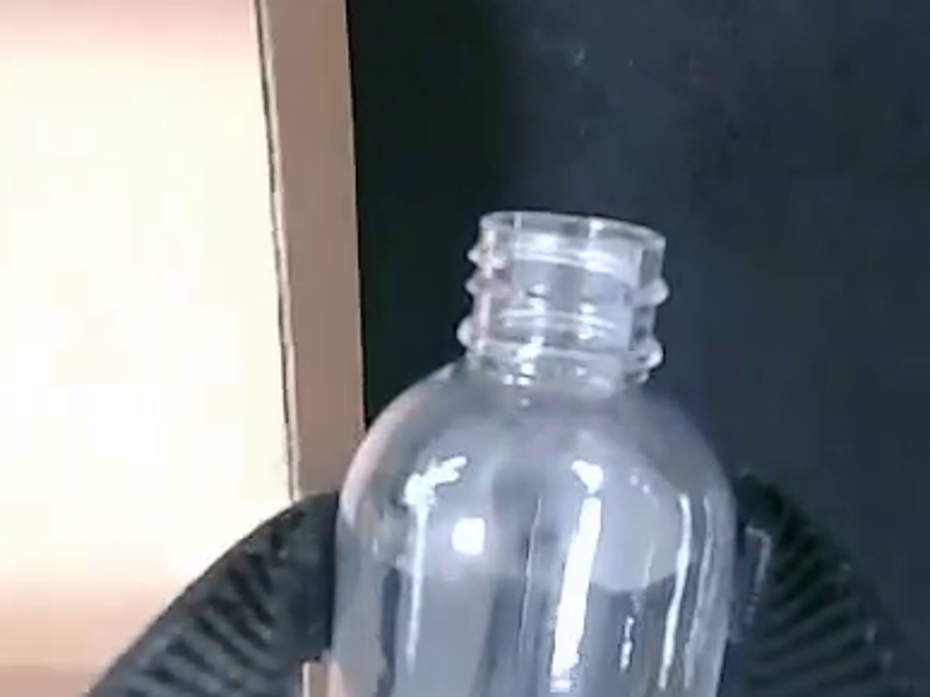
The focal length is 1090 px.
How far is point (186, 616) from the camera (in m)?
0.109
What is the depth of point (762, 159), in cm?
17.8
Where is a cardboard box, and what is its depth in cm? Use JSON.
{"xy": [73, 246], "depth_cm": 19.7}
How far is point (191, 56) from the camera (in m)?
0.187
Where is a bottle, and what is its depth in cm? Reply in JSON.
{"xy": [537, 522], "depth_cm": 11.2}
